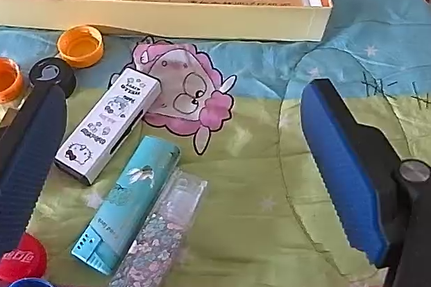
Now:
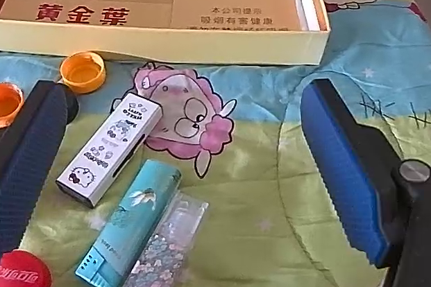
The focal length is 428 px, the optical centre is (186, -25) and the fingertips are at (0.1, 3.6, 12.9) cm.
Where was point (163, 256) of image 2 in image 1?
[161, 236]
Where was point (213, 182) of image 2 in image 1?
[212, 159]
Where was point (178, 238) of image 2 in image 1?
[177, 216]
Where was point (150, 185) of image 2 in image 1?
[148, 162]
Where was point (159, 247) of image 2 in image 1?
[157, 227]
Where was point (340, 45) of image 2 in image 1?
[342, 21]
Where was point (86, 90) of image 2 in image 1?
[84, 64]
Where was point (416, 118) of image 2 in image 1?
[418, 98]
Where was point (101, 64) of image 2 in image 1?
[99, 38]
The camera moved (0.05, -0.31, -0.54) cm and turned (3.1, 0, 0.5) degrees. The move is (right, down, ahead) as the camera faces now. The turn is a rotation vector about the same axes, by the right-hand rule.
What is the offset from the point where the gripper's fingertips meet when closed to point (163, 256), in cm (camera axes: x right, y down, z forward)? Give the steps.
Same point in image 1: (161, 236)
Lens distortion: too large to triangulate
Estimated depth ≈ 17.1 cm
Right of the camera ≈ -1.1 cm
Down from the camera ≈ 13.4 cm
Offset = (right, down, depth) − fingertips = (-1.1, 13.4, 17.1) − (0.1, 3.6, 12.9) = (-1.2, 9.8, 4.2) cm
Would the fingertips close on that exact spot? no
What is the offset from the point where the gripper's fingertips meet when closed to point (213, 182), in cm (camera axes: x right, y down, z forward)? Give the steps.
Same point in image 1: (212, 159)
Lens distortion: too large to triangulate
Estimated depth ≈ 22.2 cm
Right of the camera ≈ 1.5 cm
Down from the camera ≈ 11.8 cm
Offset = (right, down, depth) − fingertips = (1.5, 11.8, 22.2) − (0.1, 3.6, 12.9) = (1.4, 8.2, 9.3) cm
Would the fingertips close on that exact spot? no
